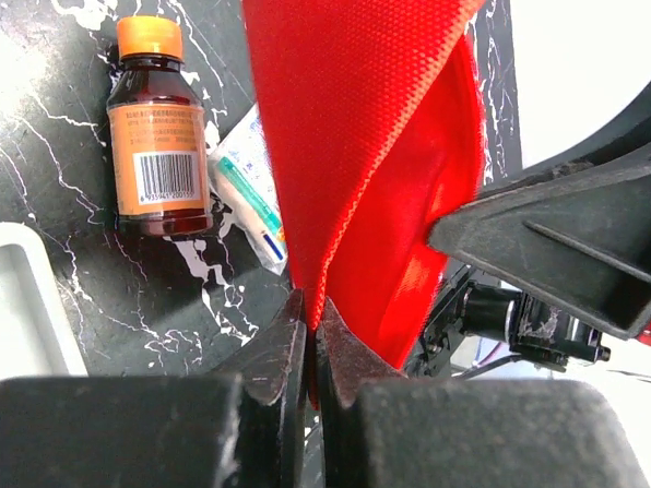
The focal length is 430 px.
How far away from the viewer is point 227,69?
256 millimetres

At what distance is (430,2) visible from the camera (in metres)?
0.08

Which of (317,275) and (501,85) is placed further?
(501,85)

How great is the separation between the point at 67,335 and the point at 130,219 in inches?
2.21

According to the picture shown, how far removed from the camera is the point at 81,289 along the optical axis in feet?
0.68

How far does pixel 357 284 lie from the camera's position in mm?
165

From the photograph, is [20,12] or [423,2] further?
[20,12]

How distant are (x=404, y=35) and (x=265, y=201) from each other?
7.56 inches

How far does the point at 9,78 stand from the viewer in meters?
0.18

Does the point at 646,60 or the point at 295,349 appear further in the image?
the point at 646,60

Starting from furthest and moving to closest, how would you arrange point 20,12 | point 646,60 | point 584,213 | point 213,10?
point 646,60 → point 213,10 → point 20,12 → point 584,213

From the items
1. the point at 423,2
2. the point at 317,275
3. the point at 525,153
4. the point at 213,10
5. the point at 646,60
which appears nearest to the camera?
the point at 423,2

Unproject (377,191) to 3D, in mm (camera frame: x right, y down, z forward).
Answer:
(18, -19, 152)

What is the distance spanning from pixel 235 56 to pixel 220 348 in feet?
0.60

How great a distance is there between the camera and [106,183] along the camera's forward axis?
0.21 m

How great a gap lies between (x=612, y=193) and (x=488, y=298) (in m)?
0.36

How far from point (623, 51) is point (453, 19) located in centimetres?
61.1

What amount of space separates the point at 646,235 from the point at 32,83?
253mm

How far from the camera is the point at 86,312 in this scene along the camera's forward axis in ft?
0.69

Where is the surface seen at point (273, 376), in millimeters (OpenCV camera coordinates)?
(-9, 24, 76)

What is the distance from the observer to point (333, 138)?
0.313 feet

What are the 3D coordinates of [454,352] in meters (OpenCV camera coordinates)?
(0.163, 0.136, 0.540)

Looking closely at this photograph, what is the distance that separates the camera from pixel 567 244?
0.15m
